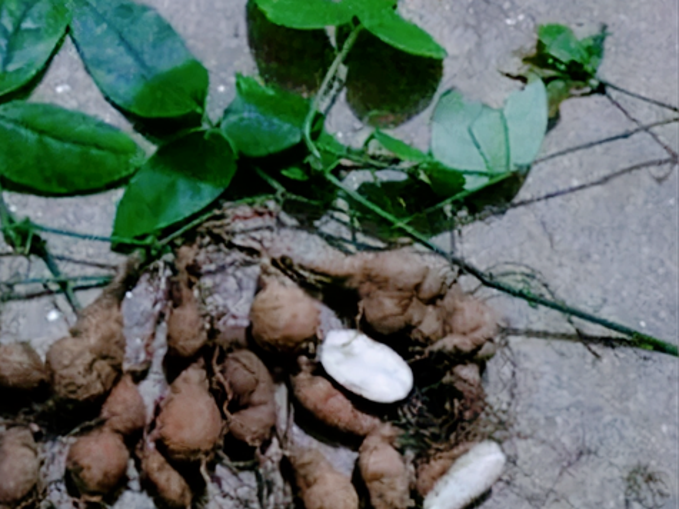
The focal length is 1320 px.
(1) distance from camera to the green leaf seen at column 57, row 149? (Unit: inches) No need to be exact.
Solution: 26
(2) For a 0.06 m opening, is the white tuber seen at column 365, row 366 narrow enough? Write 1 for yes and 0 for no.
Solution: 1
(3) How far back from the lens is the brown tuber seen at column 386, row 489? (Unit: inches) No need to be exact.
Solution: 25
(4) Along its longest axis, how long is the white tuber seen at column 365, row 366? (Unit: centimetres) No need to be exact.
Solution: 5
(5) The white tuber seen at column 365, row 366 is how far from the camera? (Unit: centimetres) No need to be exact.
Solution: 64
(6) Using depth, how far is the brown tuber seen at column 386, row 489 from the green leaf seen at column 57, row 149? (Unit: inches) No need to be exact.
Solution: 9
